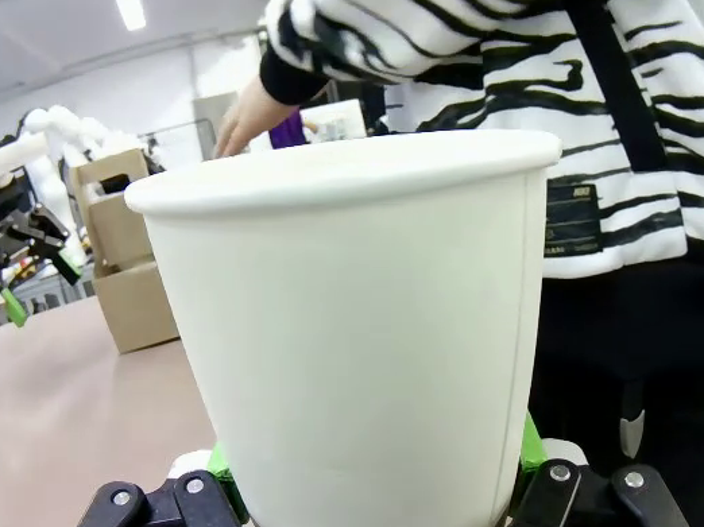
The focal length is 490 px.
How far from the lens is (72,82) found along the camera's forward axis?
17.464ft

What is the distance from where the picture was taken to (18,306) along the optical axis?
0.400 meters

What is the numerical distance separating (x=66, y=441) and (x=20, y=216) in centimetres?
24.5

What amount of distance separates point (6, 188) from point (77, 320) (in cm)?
32.9

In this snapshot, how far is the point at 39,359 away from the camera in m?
0.553

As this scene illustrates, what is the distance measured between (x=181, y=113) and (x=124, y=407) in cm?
610.4

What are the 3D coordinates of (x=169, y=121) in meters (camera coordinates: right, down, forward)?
(-2.313, -1.813, 5.775)

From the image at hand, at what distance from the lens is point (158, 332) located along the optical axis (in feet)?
1.720

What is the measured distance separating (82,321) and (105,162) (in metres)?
0.275

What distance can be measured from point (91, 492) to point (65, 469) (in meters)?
0.049

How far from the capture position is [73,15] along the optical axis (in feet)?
11.571

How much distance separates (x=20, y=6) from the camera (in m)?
2.789

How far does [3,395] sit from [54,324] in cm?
25.4

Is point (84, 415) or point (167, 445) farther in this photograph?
point (84, 415)

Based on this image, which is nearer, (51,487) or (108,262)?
(51,487)

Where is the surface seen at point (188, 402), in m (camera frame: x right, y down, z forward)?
(-0.138, 0.117, 0.387)

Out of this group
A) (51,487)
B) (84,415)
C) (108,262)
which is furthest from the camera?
(108,262)

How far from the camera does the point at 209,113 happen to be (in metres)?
5.835

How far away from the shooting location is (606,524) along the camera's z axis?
0.275ft

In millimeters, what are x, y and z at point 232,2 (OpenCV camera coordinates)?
(-1272, -2822, 4662)

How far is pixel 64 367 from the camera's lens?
0.509 meters

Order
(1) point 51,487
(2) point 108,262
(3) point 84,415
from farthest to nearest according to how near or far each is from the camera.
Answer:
(2) point 108,262 → (3) point 84,415 → (1) point 51,487
